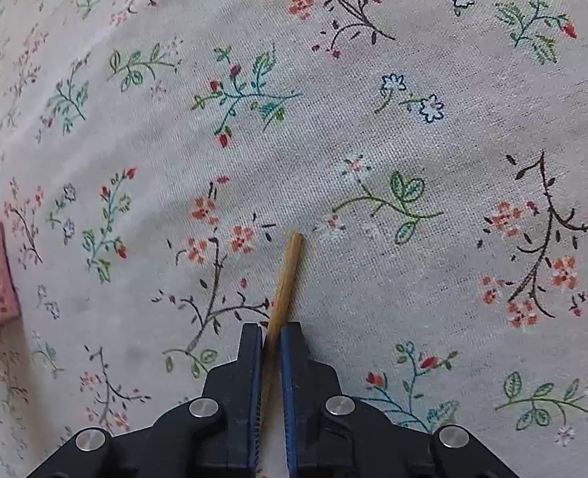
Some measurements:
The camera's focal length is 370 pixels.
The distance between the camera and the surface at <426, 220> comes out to 11.2 cm.
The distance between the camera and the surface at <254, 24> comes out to 12.8 cm.
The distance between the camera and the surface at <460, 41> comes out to 10.4 cm.
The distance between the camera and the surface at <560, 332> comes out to 9.8 cm.
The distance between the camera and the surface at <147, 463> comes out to 5.8 cm.
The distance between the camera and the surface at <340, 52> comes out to 11.8 cm.
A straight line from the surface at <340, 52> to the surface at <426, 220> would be 6.5 cm long.
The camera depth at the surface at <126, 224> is 14.9 cm.
